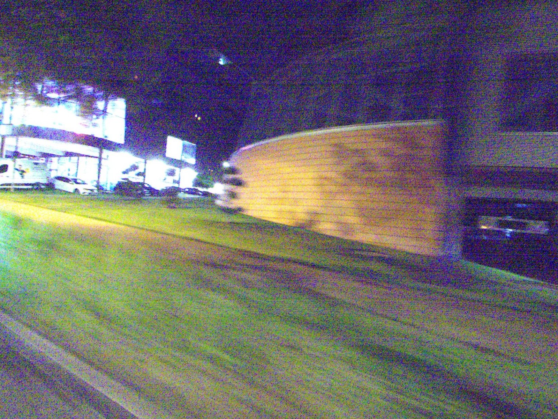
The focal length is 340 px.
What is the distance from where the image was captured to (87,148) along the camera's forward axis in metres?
43.3

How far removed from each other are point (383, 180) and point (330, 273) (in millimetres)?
6359

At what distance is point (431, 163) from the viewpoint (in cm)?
1250

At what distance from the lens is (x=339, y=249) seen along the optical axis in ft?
35.6

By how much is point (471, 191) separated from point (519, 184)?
12.3 feet

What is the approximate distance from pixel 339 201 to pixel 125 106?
863 centimetres

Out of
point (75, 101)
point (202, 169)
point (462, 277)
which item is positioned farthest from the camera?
point (202, 169)

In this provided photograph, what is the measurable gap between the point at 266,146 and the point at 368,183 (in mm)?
7126

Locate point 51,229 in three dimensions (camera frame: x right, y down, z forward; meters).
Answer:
(-4.86, 0.42, 7.71)

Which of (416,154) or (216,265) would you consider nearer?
(216,265)

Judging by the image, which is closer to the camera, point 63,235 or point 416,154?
point 63,235

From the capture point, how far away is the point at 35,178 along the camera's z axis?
30.5 m

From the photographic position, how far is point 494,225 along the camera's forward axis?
28.4 meters

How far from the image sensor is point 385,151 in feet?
44.4

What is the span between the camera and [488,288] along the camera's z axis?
7504mm

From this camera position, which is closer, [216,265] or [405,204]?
[216,265]

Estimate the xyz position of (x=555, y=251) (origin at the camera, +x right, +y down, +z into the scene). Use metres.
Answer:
(24.82, 3.63, 29.30)

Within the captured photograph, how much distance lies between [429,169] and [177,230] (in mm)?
9514

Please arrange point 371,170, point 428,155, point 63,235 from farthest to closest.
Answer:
1. point 371,170
2. point 428,155
3. point 63,235

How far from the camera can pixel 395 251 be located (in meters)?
11.6

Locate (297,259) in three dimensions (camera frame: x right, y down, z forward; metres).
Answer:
(0.52, 1.31, 9.35)

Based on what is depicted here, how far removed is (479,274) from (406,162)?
5304 mm

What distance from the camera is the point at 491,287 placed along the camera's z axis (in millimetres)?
7660
